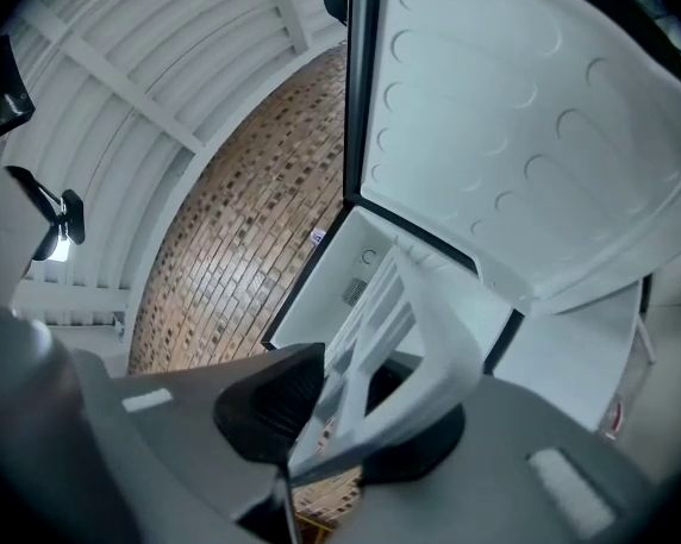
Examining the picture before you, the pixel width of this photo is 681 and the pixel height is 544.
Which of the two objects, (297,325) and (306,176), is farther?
(306,176)

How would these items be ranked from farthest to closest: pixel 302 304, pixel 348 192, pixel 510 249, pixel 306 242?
pixel 306 242
pixel 302 304
pixel 348 192
pixel 510 249

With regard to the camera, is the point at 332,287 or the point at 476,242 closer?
the point at 476,242

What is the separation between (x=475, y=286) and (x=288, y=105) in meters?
1.45

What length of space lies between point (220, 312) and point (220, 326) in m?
0.07

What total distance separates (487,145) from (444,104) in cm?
6.3

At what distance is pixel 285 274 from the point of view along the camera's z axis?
78.4 cm

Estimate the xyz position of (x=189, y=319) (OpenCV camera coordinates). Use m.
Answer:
(-0.882, 0.293, 0.867)

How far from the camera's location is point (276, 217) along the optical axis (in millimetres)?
821

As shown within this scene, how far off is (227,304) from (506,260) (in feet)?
3.43

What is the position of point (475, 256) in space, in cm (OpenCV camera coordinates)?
(22.3, -2.3, 25.4)

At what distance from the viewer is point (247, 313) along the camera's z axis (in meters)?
0.80

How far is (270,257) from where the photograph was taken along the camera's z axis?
2.644ft

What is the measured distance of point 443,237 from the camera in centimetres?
27.1

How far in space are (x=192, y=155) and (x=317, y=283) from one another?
1.68 m

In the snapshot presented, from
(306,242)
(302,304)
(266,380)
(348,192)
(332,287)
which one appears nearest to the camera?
(266,380)

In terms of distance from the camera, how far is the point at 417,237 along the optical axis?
334 mm

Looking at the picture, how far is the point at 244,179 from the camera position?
2.916 feet

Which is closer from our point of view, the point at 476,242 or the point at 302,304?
the point at 476,242

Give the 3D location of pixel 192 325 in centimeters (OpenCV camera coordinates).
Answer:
(-85.9, 32.4, 86.0)

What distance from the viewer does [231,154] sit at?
94.0 cm

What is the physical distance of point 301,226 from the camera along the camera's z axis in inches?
31.24

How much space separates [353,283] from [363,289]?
0.04 m
